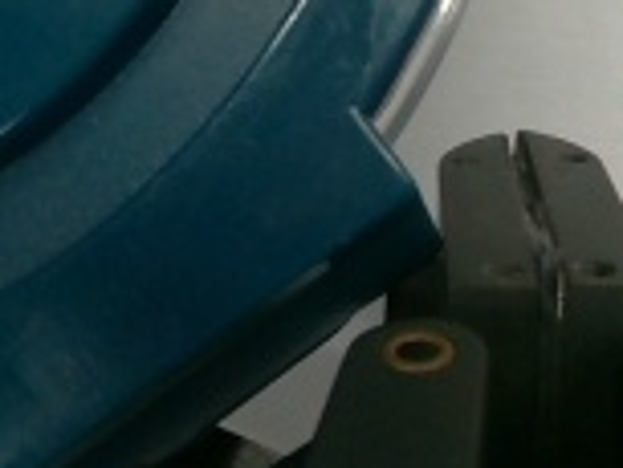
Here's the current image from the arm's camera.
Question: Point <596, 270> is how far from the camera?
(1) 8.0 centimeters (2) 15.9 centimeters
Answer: (1) 8.0 centimeters

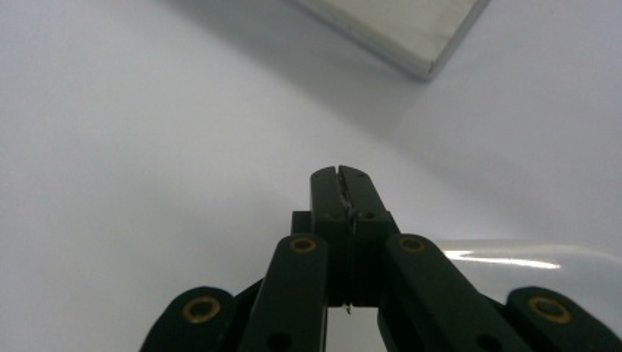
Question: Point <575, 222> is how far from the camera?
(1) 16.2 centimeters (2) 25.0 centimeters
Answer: (1) 16.2 centimeters

